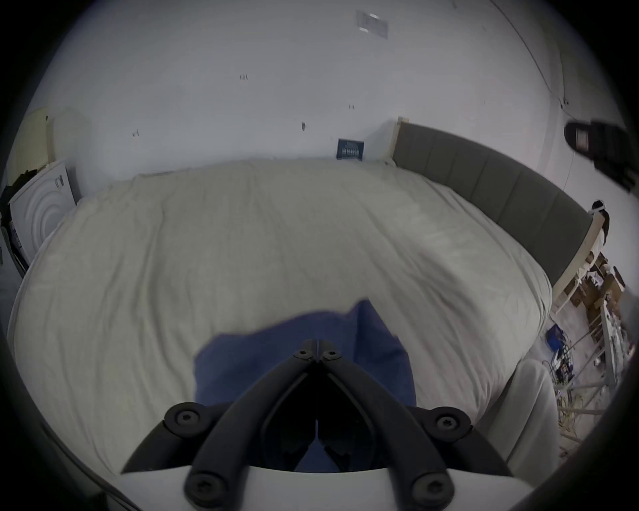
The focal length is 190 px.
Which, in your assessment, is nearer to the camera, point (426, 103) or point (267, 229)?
point (267, 229)

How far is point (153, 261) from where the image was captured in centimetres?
25.8

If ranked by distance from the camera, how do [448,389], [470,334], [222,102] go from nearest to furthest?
[448,389], [470,334], [222,102]

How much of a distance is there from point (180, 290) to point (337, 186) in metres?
0.526

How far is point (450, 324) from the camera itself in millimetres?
245

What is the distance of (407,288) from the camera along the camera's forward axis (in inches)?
11.67

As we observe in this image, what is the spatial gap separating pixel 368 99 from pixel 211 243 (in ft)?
3.901

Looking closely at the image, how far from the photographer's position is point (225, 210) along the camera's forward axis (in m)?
0.408

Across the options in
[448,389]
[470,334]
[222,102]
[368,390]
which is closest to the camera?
[368,390]

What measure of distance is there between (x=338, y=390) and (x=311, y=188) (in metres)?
0.552

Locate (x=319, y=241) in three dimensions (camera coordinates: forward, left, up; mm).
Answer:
(360, 0, 27)

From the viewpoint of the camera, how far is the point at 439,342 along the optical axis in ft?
0.732

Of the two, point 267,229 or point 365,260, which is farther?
point 267,229

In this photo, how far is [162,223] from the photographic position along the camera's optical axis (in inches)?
13.49

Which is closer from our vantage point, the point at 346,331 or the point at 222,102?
the point at 346,331

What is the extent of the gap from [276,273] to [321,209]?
0.755ft

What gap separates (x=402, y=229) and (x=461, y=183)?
0.529m

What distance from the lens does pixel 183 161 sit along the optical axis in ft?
2.638

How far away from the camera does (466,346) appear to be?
0.215m

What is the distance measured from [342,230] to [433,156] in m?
0.772

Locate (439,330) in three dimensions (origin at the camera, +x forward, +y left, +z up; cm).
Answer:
(23.9, -18.2, -11.4)

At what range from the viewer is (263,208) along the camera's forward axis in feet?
1.413

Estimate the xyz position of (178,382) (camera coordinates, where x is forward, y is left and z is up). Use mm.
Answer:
(140, 155, -139)
